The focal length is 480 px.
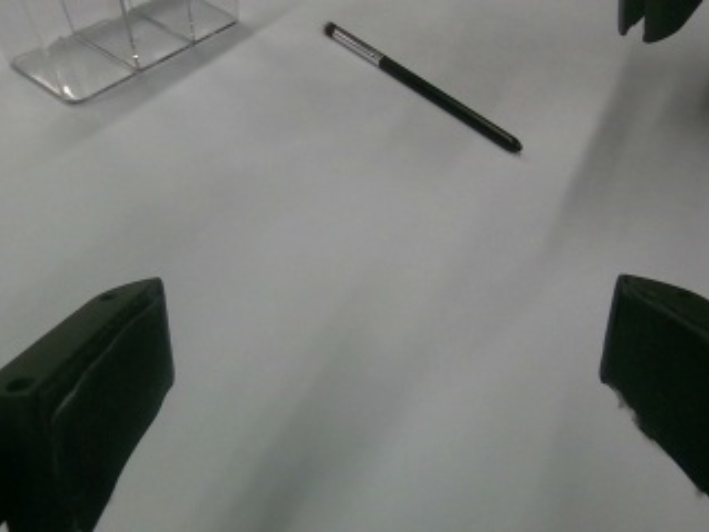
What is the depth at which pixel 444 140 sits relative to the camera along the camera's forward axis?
0.866ft

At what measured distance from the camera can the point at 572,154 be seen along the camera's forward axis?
27.1 centimetres

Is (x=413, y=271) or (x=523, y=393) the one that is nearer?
(x=523, y=393)

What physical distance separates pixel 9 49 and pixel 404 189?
0.710ft

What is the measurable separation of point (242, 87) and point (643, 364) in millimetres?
248

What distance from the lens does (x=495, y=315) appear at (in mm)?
201

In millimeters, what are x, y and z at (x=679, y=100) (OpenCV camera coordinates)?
(211, -108, 318)

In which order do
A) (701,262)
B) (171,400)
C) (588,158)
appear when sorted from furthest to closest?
(588,158) → (701,262) → (171,400)

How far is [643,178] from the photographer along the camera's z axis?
0.27 metres

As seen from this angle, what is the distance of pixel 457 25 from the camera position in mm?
340

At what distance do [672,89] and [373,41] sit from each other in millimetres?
202

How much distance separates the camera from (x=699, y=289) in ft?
0.73

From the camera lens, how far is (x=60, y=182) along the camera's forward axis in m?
0.21

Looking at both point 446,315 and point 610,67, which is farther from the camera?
point 610,67

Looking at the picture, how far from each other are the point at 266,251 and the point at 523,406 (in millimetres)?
119

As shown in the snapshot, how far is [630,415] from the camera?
7.18 inches

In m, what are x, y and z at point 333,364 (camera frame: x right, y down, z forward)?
(-0.008, 0.037, 0.179)

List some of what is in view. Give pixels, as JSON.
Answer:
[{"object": "clear divided container", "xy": [107, 38]}]
